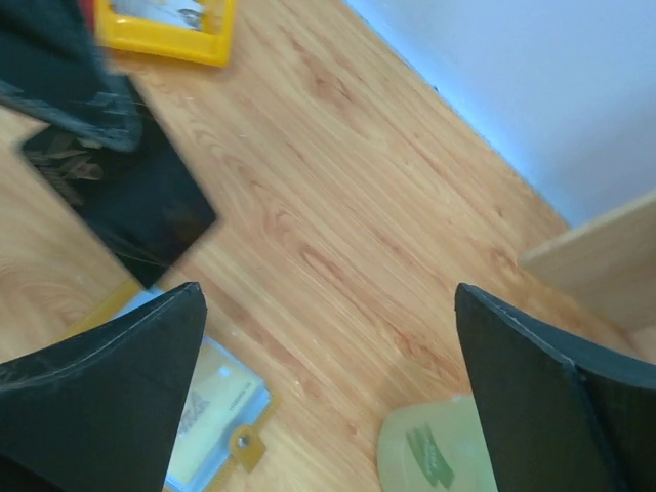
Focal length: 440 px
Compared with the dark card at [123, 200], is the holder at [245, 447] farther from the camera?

yes

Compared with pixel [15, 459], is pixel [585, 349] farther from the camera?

yes

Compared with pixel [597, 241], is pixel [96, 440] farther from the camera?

no

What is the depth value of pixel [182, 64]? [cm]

46.2

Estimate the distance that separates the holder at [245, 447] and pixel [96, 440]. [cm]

27.5

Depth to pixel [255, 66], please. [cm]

50.5

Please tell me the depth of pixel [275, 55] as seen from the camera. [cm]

52.5

